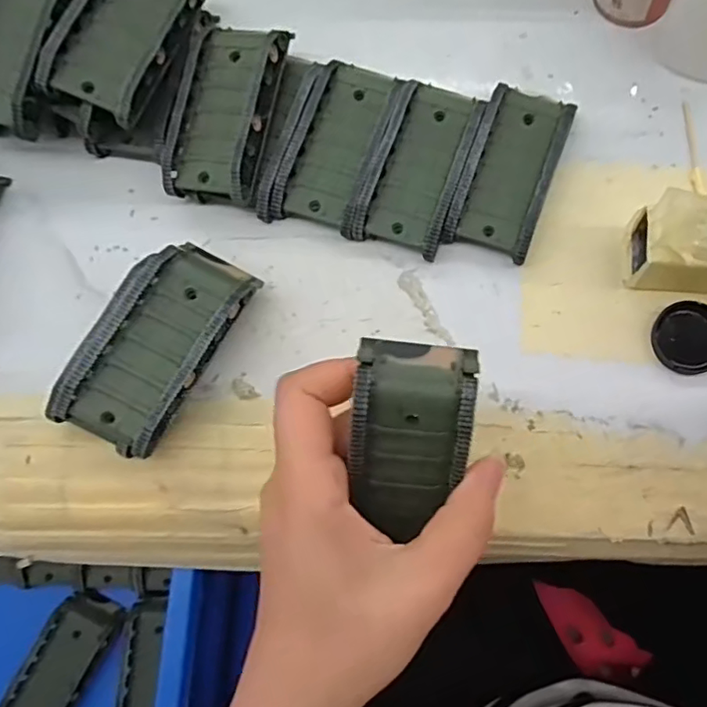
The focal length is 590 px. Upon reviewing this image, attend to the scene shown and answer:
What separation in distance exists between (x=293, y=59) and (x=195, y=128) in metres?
0.067

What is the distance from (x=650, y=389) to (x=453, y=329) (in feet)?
0.332

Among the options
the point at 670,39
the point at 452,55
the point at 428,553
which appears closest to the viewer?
the point at 428,553

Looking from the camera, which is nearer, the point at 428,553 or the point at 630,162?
the point at 428,553

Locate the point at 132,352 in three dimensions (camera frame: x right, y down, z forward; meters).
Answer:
(-0.096, 0.001, 0.286)

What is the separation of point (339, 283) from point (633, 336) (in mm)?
151

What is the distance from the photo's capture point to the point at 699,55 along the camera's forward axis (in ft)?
0.974

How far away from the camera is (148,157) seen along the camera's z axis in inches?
13.29

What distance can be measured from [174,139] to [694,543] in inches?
12.55

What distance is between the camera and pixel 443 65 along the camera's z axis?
1.103ft

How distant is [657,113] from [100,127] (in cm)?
29.1

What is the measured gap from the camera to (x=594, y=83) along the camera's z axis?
314mm

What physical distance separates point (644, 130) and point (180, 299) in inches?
10.05

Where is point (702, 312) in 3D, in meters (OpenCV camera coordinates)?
(0.173, -0.020, 0.270)

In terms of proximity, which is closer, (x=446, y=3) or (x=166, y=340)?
(x=166, y=340)

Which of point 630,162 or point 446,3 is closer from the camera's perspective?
point 630,162

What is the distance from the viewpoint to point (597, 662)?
0.503 metres

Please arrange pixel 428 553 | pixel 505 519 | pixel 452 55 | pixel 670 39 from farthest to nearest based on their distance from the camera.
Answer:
pixel 452 55 → pixel 670 39 → pixel 505 519 → pixel 428 553

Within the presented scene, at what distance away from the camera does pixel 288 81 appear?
0.326 metres

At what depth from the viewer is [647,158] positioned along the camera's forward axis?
302 mm

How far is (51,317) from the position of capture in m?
0.328

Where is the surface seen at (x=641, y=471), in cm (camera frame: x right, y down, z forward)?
(13.7, 5.6, 25.8)

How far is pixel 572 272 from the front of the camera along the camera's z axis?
0.291 meters
